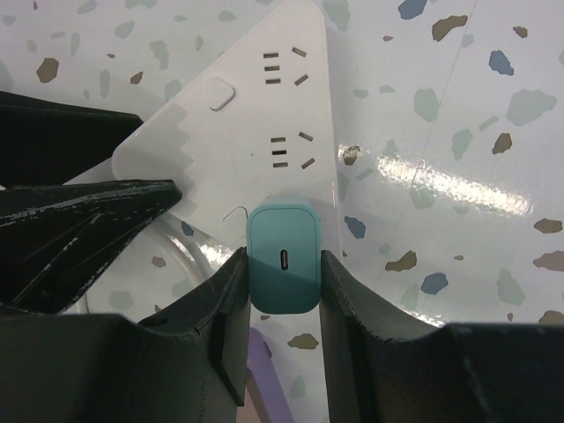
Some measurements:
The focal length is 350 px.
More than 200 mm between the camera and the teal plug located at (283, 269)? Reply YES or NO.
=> NO.
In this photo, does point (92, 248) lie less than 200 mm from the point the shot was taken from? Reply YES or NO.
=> YES.
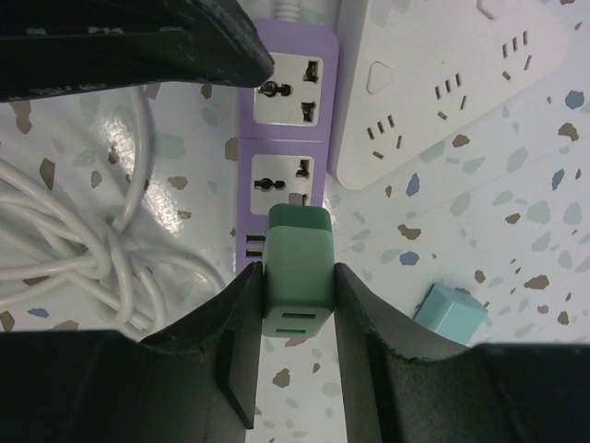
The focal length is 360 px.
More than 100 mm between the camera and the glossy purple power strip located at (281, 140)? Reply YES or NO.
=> YES.
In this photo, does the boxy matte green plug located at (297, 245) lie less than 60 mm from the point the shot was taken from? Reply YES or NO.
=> NO.
